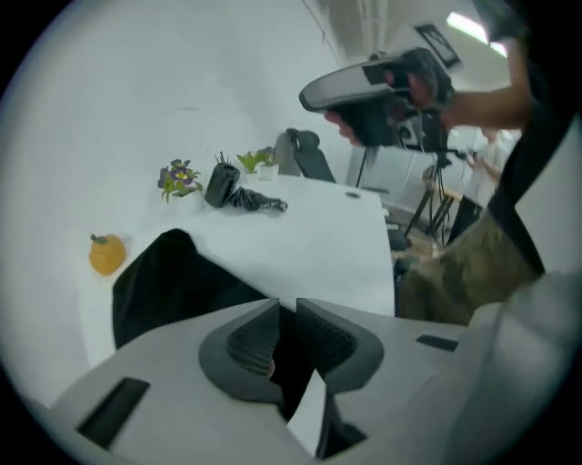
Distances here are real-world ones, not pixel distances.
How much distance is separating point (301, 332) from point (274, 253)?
0.547ft

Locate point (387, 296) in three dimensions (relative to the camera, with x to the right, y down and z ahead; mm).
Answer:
(156, 103, 180)

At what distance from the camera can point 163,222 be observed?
321 millimetres

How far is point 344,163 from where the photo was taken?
2111mm

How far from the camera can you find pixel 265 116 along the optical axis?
57.8cm

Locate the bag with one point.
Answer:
(173, 285)

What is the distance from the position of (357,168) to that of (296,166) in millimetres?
1782

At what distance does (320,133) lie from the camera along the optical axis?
125.7 centimetres

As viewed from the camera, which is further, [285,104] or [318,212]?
[285,104]

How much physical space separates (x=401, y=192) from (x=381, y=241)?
8.879 ft

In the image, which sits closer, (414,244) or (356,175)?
(414,244)

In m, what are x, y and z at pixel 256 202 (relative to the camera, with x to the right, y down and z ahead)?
(-0.089, -0.078, 0.357)

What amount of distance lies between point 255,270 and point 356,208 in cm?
36.6

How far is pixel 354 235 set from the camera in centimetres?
30.2

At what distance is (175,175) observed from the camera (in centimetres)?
26.6

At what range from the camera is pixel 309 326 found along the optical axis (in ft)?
0.292

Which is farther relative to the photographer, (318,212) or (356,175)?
(356,175)

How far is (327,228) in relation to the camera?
32.2cm
